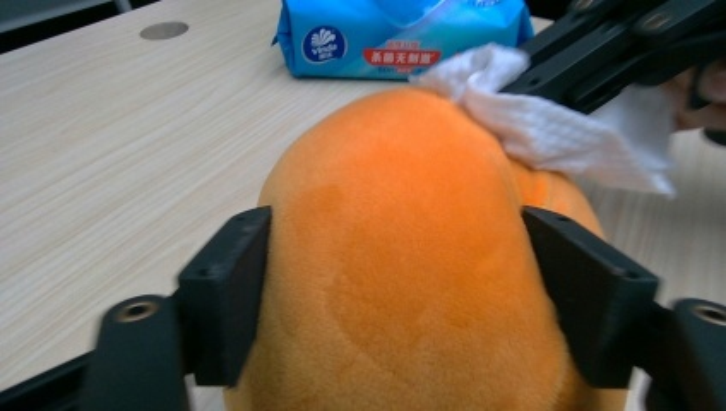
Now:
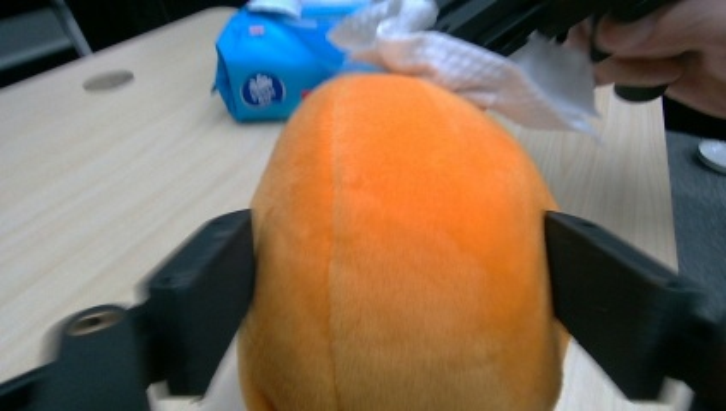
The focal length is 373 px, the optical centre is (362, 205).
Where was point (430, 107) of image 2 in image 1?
moved
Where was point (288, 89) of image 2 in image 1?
[350, 47]
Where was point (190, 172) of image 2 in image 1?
[249, 123]
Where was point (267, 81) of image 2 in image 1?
[331, 37]
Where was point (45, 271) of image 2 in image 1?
[113, 205]
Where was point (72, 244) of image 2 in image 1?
[137, 182]
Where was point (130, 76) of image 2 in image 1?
[186, 27]
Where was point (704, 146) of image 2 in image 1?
out of view
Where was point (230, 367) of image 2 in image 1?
hidden
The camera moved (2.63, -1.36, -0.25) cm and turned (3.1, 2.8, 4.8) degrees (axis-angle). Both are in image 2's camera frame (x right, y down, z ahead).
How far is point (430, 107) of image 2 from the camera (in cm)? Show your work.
Match in image 1: it moved, so can't triangulate
Depth ≈ 10.1 cm
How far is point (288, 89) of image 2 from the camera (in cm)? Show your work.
Match in image 1: (350, 47)
Lens distortion: small
Corrected for the turn = (350, 47) rotated by (-3.1, -2.8, -4.8) degrees = (320, 72)
Parallax in x = 320 - 288 = 32 px
Pixels from centre = 320 - 362 = -42 px
Depth = (focal length * move right - pixels from centre * move ahead) / parallax = (373 * 2.63 - (-42) * (-0.25)) / 32 = (980.99 - 10.5) / 32 = 970.49 / 32 = 30.3 cm
